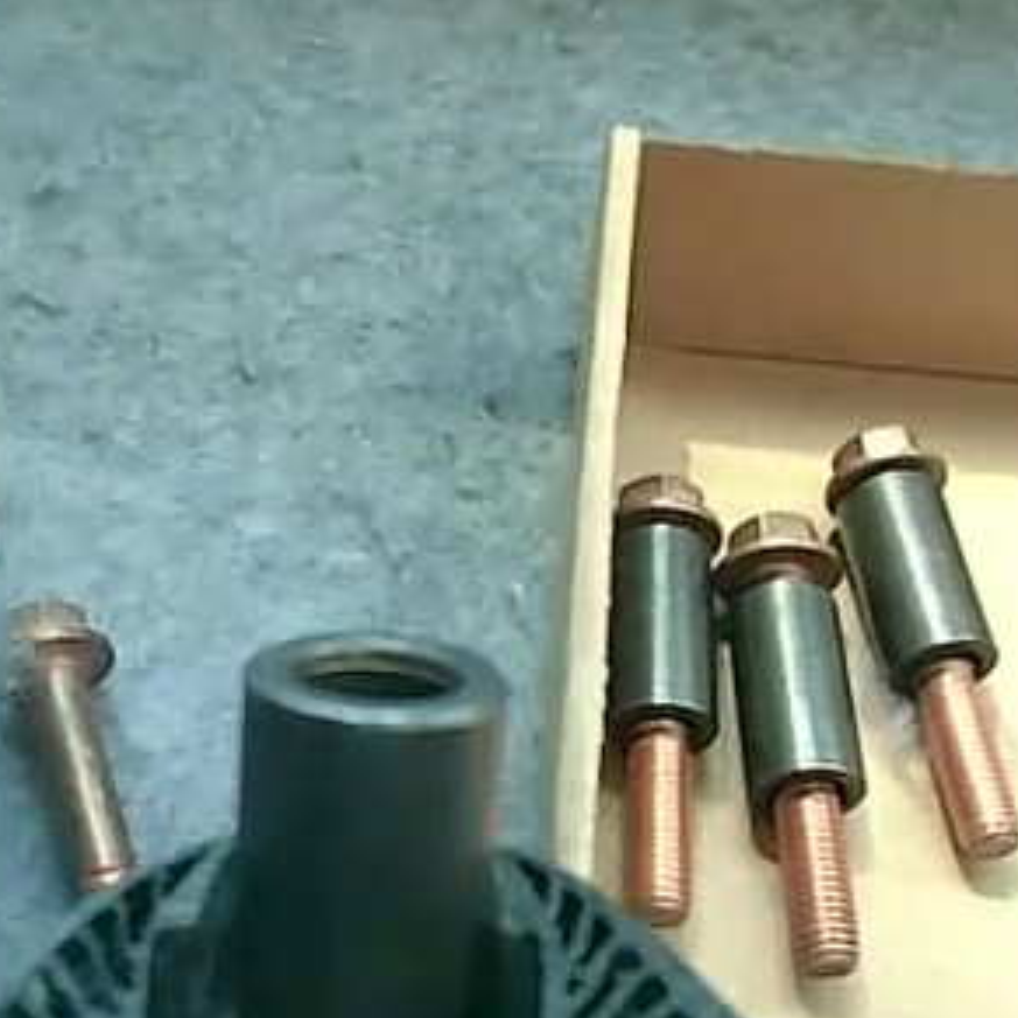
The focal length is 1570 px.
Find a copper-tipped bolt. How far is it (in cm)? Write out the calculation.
Position in the image: (883, 495)
Edges: (867, 429), (1008, 850)
Size in pixels = sqrt((1008 - 867)^2 + (850 - 429)^2) = 444 px
Physical size: about 7.4 cm
Depth = focal length * physical size / size in pixels = 1570 * 7.4 / 444 = 26.2 cm
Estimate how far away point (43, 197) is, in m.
0.324
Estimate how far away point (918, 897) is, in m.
0.240
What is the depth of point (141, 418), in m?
0.290
